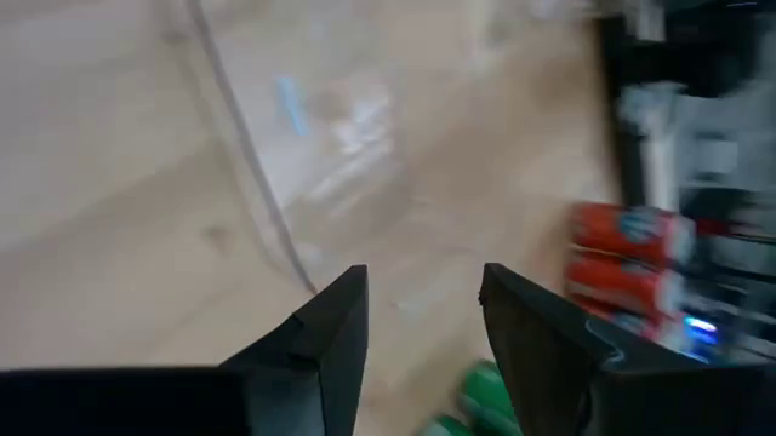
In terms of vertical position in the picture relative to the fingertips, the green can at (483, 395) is further down.
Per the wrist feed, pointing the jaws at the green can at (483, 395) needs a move down.
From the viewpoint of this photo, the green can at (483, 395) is 41.3 centimeters away.
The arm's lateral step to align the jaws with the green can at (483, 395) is 9.5 centimeters to the right.
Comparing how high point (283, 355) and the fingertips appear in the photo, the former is lower.
